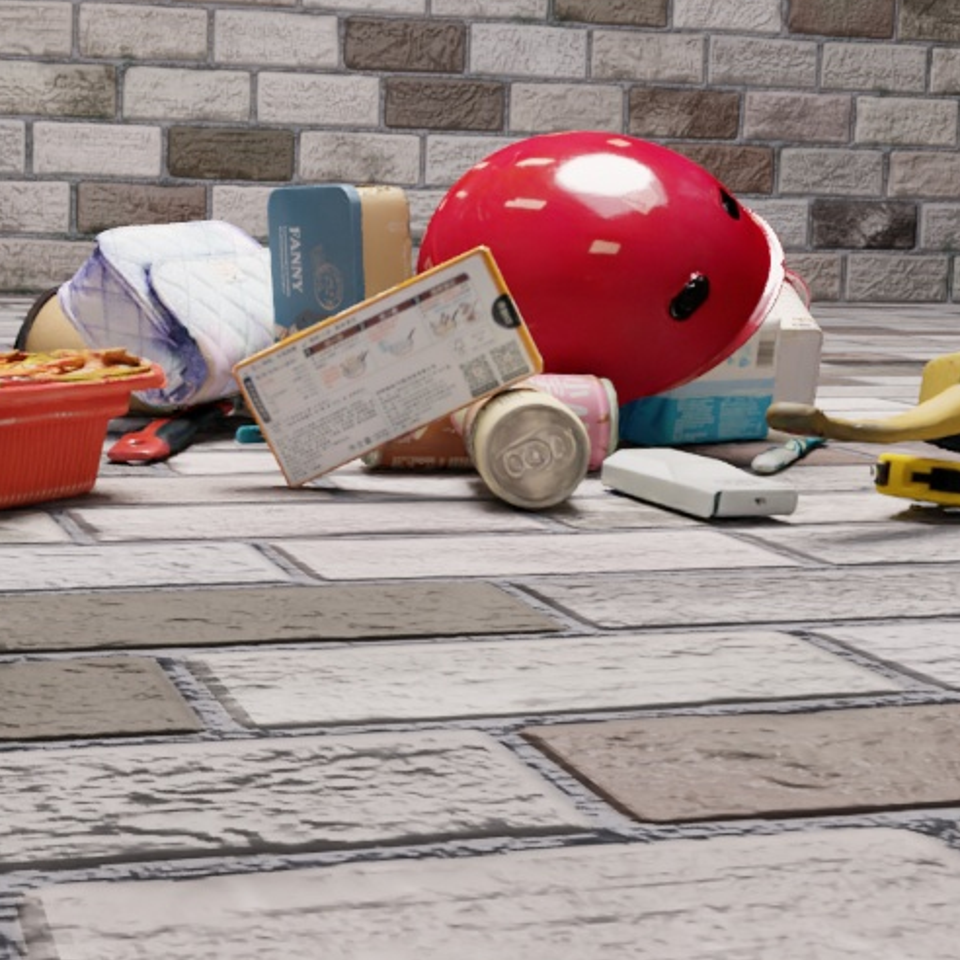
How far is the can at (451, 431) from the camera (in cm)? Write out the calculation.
Opposite edges: (361, 459), (605, 457)
Real span across the line of sight ~ 14.4 cm
Apparent span = sqrt((605 - 361)**2 + (459 - 457)**2) = 244 px
Focal length ~ 1790 px
Depth = focal length * real span / apparent span = 1790 * 14.4 / 244 = 105.6 cm
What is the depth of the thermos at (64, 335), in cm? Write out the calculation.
Opposite edges: (42, 293), (165, 416)
Real span across the line of sight ~ 12.9 cm
Apparent span = sqrt((165 - 42)**2 + (416 - 293)**2) = 174 px
Depth = focal length * real span / apparent span = 1790 * 12.9 / 174 = 132.7 cm
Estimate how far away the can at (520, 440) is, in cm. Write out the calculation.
Opposite edges: (527, 385), (527, 510)
Real span across the line of sight ~ 6.7 cm
Apparent span = 510 - 385 = 125 px
Depth = focal length * real span / apparent span = 1790 * 6.7 / 125 = 95.9 cm
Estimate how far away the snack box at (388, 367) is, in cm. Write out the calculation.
Opposite edges: (259, 428), (516, 304)
Real span across the line of sight ~ 15.4 cm
Apparent span = sqrt((516 - 259)**2 + (428 - 304)**2) = 285 px
Depth = focal length * real span / apparent span = 1790 * 15.4 / 285 = 96.7 cm
